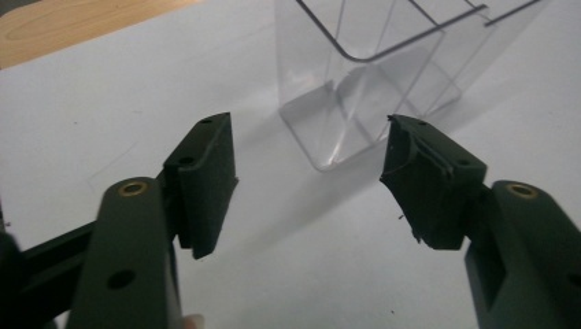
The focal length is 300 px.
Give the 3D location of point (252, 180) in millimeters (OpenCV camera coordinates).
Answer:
(-24, 10, 187)

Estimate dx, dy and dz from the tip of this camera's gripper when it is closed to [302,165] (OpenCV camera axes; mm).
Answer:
(3, 5, 85)

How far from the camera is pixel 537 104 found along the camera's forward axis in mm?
213

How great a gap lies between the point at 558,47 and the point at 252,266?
28.7 cm

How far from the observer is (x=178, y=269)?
164 millimetres

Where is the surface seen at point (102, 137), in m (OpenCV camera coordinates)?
(-0.126, -0.018, 0.197)

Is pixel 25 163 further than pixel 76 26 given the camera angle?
No

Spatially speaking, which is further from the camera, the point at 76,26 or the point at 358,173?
the point at 76,26

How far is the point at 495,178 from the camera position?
0.625 ft

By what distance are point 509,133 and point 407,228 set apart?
10.5 cm

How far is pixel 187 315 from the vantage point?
0.504ft

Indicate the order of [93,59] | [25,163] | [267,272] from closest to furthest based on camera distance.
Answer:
[267,272], [25,163], [93,59]

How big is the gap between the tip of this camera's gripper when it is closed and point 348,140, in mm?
70

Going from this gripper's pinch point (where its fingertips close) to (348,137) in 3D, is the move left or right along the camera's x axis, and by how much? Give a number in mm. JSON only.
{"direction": "right", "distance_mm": 28}

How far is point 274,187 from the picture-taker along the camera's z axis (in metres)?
0.19

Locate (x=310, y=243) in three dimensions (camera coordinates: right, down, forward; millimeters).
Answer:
(11, 45, 172)

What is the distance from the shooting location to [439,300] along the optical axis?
16.1cm

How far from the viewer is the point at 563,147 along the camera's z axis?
0.656 ft

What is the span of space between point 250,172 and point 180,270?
0.228 feet

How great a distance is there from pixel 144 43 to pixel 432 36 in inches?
8.21

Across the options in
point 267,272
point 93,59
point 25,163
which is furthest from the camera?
point 93,59

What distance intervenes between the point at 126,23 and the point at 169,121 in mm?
107

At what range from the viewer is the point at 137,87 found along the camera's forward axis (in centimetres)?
21.4

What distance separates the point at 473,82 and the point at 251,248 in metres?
0.18

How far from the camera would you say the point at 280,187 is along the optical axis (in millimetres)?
186

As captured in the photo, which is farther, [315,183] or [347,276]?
[315,183]

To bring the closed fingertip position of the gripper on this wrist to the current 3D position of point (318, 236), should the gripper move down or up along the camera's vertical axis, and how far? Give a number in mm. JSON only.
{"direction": "down", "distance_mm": 47}
